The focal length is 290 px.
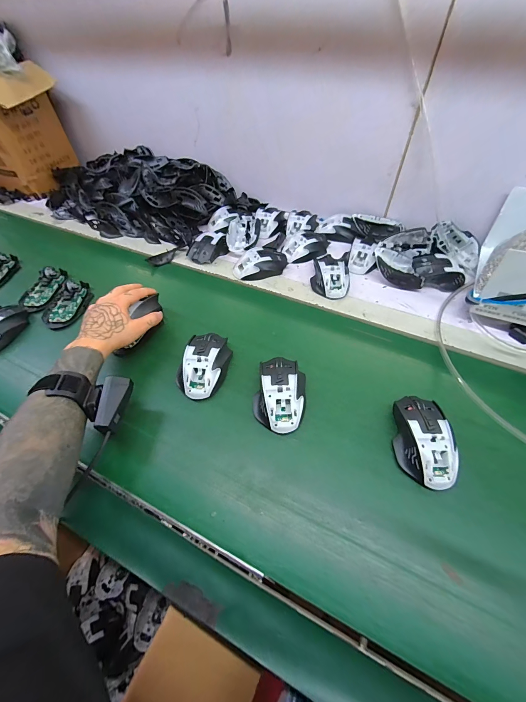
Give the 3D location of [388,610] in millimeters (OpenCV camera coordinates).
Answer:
(127, 261, 296)

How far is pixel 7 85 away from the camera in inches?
25.66

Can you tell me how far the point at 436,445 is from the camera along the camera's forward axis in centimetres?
35.8

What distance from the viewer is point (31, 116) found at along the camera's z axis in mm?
758

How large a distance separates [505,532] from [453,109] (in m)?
0.687

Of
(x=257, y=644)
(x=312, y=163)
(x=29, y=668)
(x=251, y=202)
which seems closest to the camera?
(x=29, y=668)

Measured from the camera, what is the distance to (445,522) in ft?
1.125

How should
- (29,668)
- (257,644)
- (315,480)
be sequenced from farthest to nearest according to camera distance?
(315,480) > (257,644) > (29,668)

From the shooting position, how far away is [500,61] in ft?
1.467

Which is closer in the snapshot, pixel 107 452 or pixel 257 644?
pixel 257 644

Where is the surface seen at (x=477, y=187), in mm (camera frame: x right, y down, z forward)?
(427, -325, 563)

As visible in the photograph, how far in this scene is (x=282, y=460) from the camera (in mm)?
386

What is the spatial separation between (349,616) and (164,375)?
37.8 cm

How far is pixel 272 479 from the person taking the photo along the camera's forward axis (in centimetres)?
37.3

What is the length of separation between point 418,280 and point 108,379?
54.9cm

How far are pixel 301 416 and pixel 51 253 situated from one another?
683 millimetres

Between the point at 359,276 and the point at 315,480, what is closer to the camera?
the point at 315,480

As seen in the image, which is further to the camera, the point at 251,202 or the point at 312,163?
the point at 251,202

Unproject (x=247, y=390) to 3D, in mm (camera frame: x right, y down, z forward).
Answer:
(-24, 61, 450)

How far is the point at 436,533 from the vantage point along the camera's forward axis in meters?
0.337

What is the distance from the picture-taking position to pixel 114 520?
0.336 metres

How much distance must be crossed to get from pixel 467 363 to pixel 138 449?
0.521 metres

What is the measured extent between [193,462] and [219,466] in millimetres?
36
